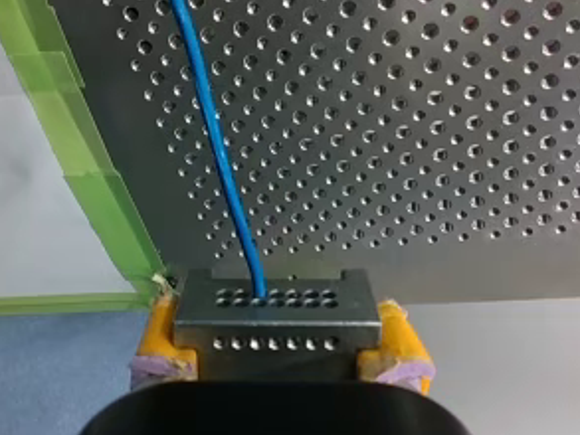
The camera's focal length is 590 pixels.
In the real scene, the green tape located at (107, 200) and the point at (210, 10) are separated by 0.172m, point to point.
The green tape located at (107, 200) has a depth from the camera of 0.435m.
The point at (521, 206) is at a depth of 0.387m.
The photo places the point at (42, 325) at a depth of 0.631m.
